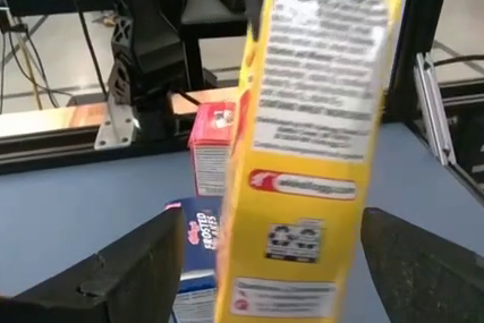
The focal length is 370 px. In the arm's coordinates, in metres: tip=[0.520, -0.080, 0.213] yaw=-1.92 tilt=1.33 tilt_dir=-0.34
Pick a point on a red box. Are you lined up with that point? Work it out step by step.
Red box: at (209, 143)
Going straight down, the gripper lands at: (275, 222)
Offset right in the picture: about -0.043 m
Offset up in the picture: about 0.193 m
Picture right, in the arm's axes = (cos(yaw), sin(yaw)) = (cos(-1.92), sin(-1.92)) = (-0.342, -0.940)
Picture up, in the arm's axes = (-sin(yaw), cos(yaw)) = (0.940, -0.342)
Move = offset right * picture right + offset up * picture up = -0.043 * (-0.342, -0.940) + 0.193 * (0.940, -0.342) = (0.196, -0.026) m
Goal = tip + move = (0.520, -0.080) + (0.196, -0.026) = (0.716, -0.106) m
Distance to move = sqrt(0.196^2 + (-0.026)^2) = 0.198 m
Lined up (within 0.02 m)? 0.198 >= 0.02, so no
